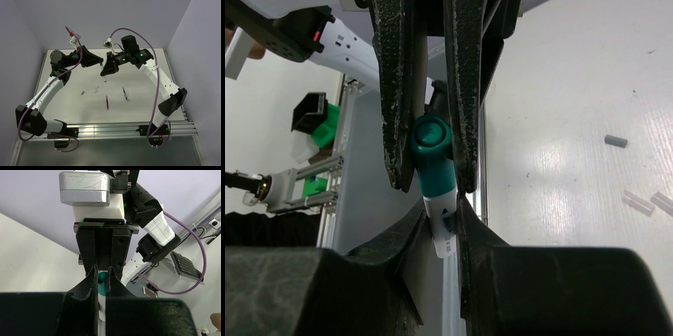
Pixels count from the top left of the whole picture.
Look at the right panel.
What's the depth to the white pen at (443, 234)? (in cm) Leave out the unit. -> 12.6
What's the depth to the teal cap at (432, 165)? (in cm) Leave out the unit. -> 8.5
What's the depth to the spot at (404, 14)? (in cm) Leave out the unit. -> 6.5
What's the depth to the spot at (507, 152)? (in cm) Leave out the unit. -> 54.6
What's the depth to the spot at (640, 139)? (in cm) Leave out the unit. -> 41.5
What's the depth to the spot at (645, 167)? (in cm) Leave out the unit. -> 40.1
